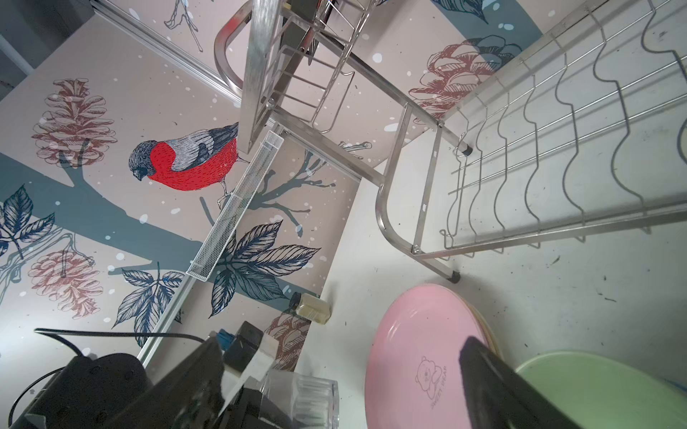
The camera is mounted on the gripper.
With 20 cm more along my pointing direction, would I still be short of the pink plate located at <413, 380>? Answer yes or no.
No.
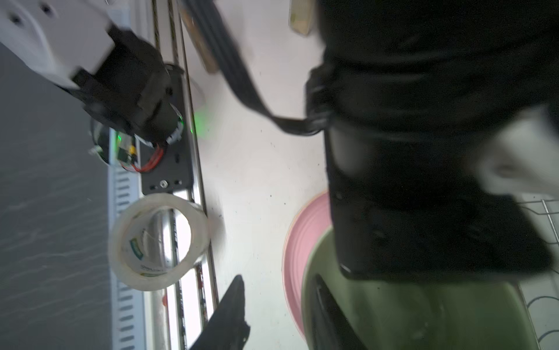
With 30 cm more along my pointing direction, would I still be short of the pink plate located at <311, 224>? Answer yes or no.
No.
